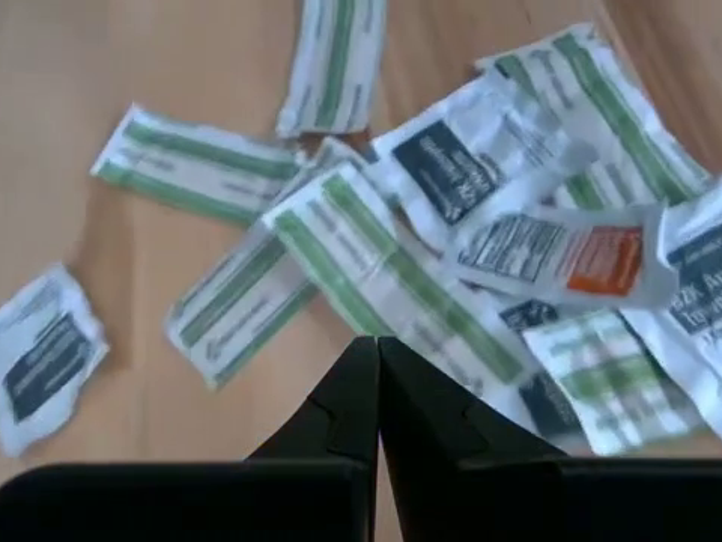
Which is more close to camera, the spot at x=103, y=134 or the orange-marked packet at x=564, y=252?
orange-marked packet at x=564, y=252
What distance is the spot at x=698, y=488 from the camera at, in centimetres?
3.6
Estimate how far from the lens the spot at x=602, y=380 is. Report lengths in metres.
0.125
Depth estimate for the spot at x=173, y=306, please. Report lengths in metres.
0.164
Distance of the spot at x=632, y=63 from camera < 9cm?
No
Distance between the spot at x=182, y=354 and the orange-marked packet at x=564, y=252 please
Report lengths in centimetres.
12.2
